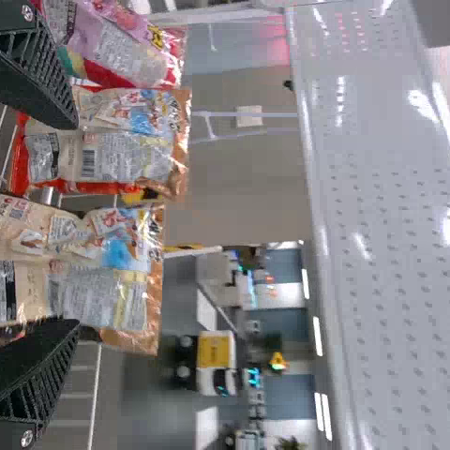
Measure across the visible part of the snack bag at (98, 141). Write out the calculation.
Actual size ≈ 19.9 cm
Edge pixels: (17, 139), (186, 145)
Size in pixels = √((186 − 17)² + (145 − 139)²) = 169 px
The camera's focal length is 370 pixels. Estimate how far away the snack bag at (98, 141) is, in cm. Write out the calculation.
Depth = focal length × actual size / size in pixels = 370 × 19.9 / 169 = 43.6 cm
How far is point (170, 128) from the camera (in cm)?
46.6
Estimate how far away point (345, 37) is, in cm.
54.7
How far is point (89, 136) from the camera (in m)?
0.429
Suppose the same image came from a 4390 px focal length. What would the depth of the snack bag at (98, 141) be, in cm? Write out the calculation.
Depth = focal length × actual size / size in pixels = 4390 × 19.9 / 169 = 516.9 cm
